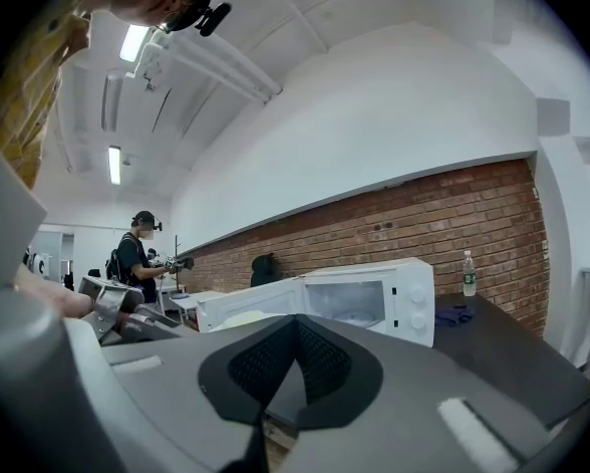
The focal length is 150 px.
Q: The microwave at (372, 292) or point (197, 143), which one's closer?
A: The microwave at (372, 292) is nearer.
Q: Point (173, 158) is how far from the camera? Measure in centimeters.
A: About 234.6 centimeters.
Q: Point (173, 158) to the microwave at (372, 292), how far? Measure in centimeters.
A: 372.6 centimeters
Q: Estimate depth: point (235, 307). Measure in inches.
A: Somewhere near 13.2 inches.
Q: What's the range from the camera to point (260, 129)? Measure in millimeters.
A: Depth: 1395 millimeters.
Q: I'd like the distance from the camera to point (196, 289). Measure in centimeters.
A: The camera is 252.4 centimeters from point (196, 289).
